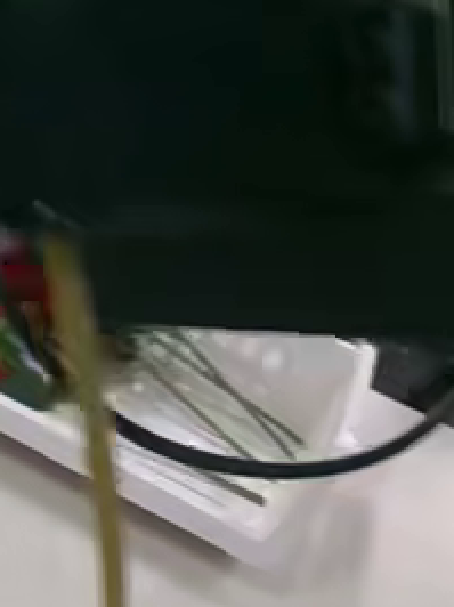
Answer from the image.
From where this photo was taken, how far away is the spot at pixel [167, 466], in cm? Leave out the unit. 69.6
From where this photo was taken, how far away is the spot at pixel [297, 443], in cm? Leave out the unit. 80.3
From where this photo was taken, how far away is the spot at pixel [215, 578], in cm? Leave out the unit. 60.3
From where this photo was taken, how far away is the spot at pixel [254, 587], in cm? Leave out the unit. 61.2
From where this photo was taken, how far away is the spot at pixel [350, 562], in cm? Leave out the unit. 69.5
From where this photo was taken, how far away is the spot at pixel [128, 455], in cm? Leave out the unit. 68.7
